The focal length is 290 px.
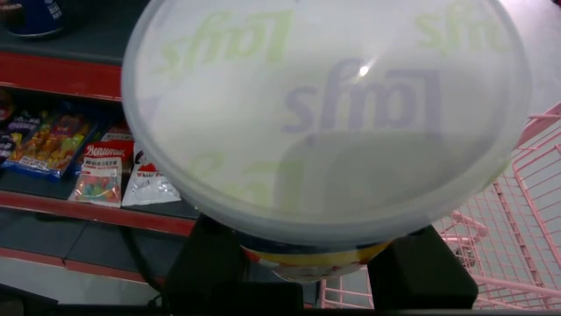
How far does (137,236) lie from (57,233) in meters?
0.290

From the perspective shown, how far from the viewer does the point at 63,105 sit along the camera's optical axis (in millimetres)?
815

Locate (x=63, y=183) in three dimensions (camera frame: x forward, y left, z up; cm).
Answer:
(70.8, 52.7, -5.2)

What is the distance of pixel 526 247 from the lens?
1.942 ft

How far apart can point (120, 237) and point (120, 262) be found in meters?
0.091

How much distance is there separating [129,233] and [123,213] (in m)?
0.432

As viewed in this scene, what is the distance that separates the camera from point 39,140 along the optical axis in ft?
2.456

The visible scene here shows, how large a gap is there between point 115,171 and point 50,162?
0.171m

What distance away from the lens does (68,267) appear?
3.384 feet

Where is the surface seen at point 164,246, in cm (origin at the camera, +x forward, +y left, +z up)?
(102.9, 40.6, -30.0)

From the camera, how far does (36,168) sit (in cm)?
70.4

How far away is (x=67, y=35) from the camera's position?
35.5cm

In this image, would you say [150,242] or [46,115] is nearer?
[46,115]

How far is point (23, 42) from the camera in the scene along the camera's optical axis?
34.2cm

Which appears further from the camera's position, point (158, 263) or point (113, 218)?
point (158, 263)

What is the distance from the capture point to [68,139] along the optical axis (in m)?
0.753

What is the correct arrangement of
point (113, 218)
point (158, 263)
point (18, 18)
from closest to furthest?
point (18, 18) → point (113, 218) → point (158, 263)
